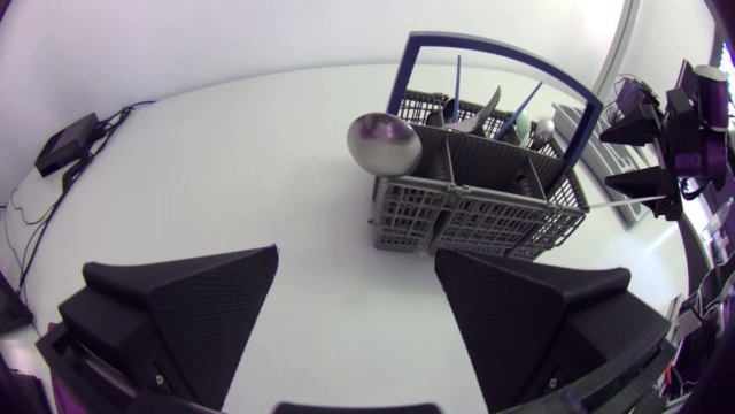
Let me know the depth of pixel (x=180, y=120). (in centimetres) Approximately 42.7cm.
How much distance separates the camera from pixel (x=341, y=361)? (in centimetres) Approximately 20.0cm.
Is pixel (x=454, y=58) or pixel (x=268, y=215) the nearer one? Pixel (x=268, y=215).
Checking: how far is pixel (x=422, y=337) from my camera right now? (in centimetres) Approximately 21.8cm.
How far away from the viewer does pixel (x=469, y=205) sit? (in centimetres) Approximately 22.0cm.
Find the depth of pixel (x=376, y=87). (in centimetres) Approximately 52.6cm.
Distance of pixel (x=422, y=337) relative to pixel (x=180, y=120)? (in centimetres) Approximately 54.6cm.
